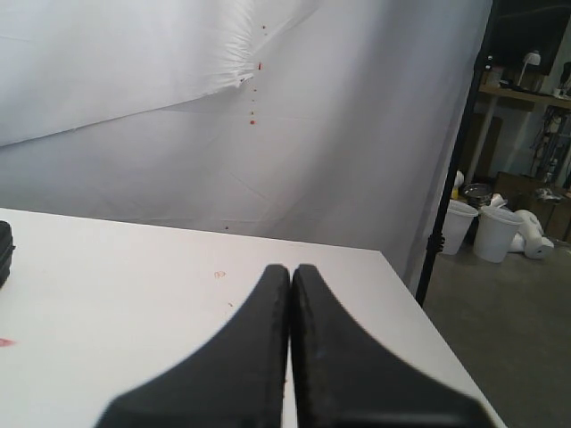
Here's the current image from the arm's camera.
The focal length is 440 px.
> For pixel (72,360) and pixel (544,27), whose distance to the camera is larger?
pixel (544,27)
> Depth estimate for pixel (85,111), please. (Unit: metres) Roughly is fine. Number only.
0.92
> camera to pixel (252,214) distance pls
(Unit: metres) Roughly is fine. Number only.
1.07
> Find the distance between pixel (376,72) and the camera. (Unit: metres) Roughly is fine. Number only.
1.00
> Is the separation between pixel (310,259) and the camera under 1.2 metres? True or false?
True
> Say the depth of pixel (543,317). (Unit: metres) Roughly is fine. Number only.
2.42
